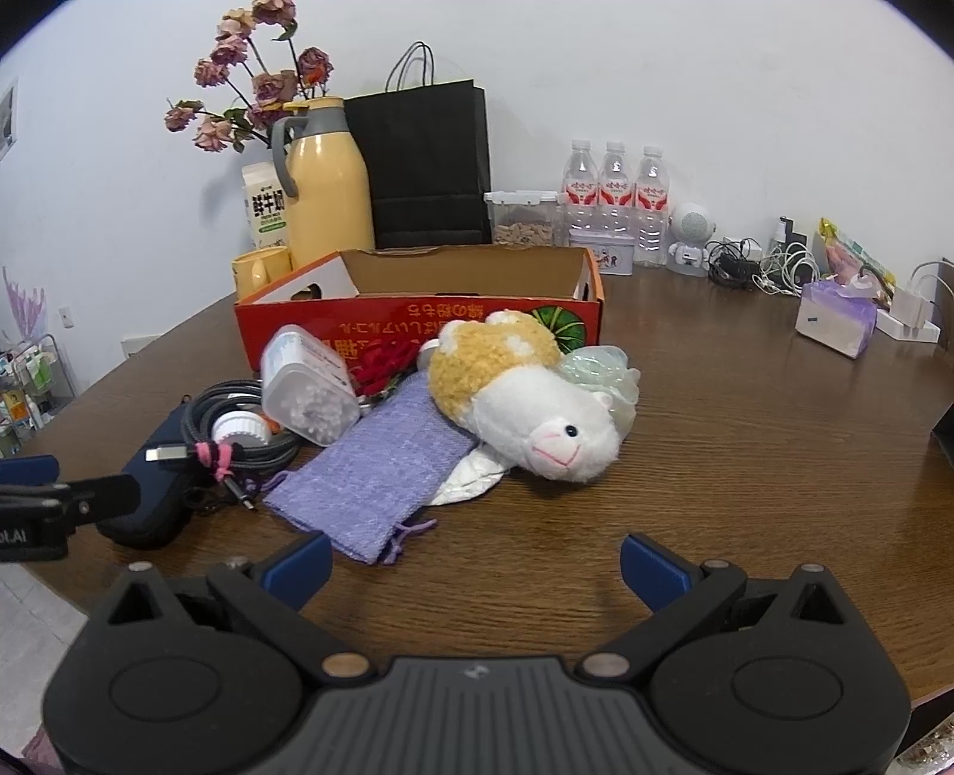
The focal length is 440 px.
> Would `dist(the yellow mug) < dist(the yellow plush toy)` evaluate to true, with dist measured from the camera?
no
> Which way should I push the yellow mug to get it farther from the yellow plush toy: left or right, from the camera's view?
left
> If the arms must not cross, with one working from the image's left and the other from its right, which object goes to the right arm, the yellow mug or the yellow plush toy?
the yellow plush toy
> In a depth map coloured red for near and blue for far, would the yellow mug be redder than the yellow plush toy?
no
